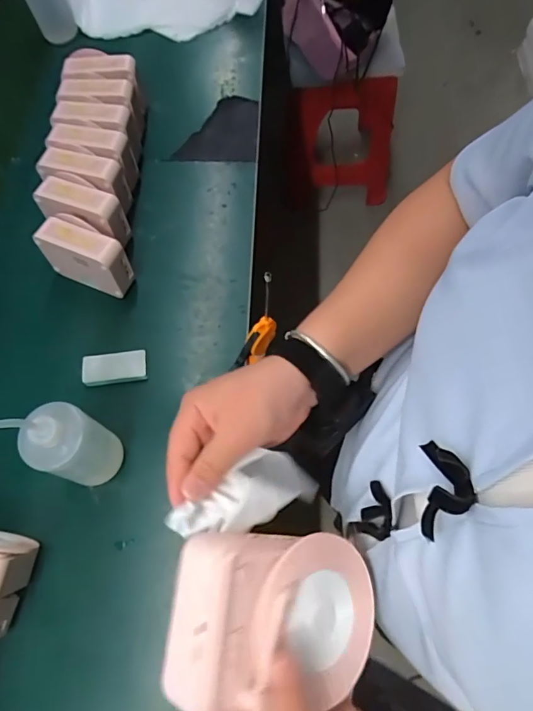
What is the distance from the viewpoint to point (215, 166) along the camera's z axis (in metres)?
0.824

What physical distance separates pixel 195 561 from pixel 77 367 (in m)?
0.473

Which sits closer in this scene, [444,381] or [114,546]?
[444,381]

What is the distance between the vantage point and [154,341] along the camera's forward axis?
0.690m

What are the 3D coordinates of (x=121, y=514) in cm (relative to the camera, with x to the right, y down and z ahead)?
(-18.8, 20.6, 60.2)

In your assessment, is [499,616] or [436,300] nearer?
[499,616]

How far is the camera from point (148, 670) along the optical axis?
53.6 cm

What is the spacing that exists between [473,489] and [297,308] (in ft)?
5.193

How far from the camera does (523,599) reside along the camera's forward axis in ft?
0.637

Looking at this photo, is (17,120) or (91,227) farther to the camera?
(17,120)

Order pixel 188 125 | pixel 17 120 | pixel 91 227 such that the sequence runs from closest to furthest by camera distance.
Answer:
pixel 91 227 → pixel 188 125 → pixel 17 120

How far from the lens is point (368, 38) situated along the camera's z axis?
1.089 m

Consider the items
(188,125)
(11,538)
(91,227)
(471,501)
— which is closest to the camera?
(471,501)

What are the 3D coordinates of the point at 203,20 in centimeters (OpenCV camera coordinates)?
(-15.2, -81.1, 112.9)

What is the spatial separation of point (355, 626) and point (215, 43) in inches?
41.21

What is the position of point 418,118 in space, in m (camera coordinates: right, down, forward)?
(0.507, -0.794, 1.560)

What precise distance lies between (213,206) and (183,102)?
0.242 metres

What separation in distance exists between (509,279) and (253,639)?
0.244 m

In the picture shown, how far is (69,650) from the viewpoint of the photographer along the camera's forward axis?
0.544 metres

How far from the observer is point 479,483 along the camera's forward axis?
8.99 inches

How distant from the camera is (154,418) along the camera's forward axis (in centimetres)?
66.1

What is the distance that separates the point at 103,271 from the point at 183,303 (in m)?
0.127

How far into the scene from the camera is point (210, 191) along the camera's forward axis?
2.636 feet
